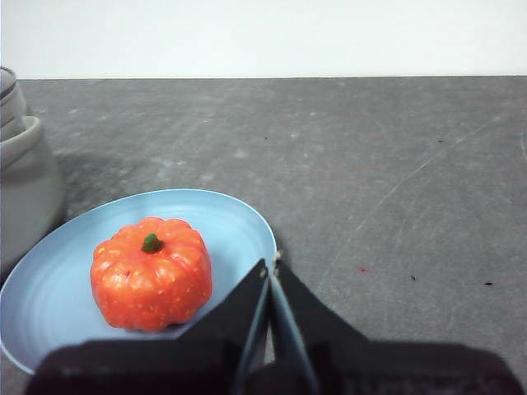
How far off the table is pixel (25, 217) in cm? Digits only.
5.7

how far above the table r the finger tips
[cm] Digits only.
12.0

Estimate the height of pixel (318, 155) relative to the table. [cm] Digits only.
0.0

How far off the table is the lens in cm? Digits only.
21.6

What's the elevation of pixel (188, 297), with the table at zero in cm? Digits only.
3.3

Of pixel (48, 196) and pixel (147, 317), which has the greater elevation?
pixel (48, 196)

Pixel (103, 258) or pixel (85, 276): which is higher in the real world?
pixel (103, 258)

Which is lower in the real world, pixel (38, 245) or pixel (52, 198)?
pixel (38, 245)

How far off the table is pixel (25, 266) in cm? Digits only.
2.4

